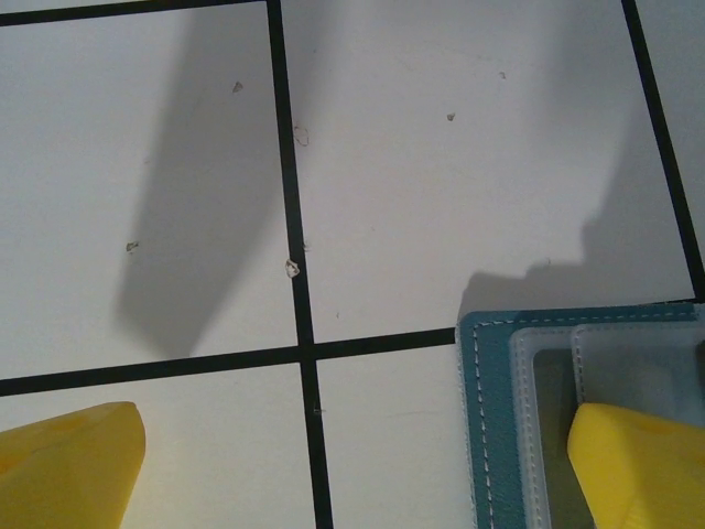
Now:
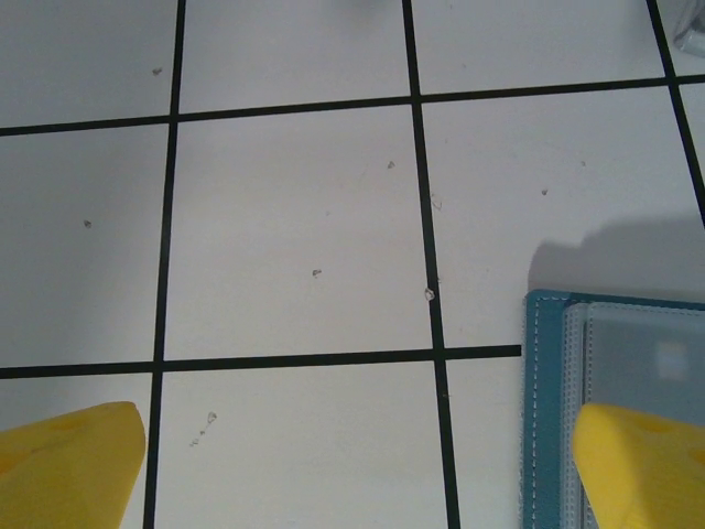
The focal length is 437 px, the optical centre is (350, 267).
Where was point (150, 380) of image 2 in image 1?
out of view
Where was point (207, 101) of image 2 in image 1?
out of view
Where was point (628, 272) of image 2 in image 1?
[564, 223]
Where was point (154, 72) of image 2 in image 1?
out of view
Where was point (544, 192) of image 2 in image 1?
[451, 116]
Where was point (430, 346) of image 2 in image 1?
[294, 342]
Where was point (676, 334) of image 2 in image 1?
[627, 304]
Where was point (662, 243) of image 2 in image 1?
[608, 180]
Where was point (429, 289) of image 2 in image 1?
[291, 261]
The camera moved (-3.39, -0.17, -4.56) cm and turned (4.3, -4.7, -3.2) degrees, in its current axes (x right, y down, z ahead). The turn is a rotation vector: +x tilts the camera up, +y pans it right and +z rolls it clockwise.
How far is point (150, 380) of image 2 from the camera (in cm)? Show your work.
Match in image 1: out of view, so can't triangulate
Estimated depth ≈ 15.4 cm
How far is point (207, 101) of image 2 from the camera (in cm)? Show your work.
Match in image 1: out of view, so can't triangulate
Estimated depth ≈ 18.0 cm
